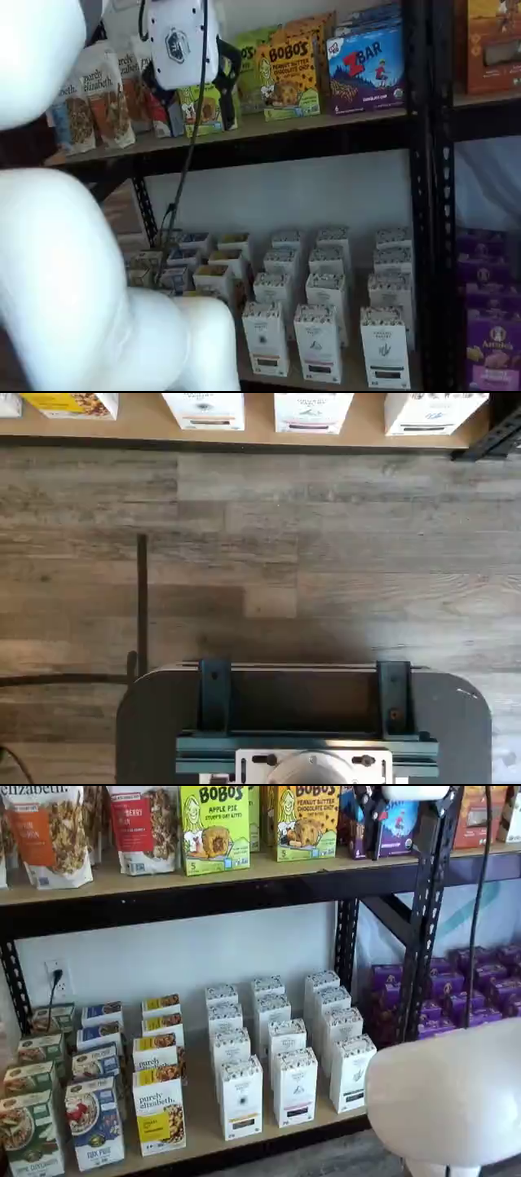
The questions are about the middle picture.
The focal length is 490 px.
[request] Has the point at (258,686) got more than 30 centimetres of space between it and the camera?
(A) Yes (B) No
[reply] (A)
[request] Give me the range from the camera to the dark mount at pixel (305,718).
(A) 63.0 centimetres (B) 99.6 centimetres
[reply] (A)
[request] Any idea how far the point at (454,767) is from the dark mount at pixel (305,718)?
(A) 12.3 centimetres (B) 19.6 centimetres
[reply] (B)
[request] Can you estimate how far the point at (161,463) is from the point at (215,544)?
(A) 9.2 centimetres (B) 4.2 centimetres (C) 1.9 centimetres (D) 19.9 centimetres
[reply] (D)
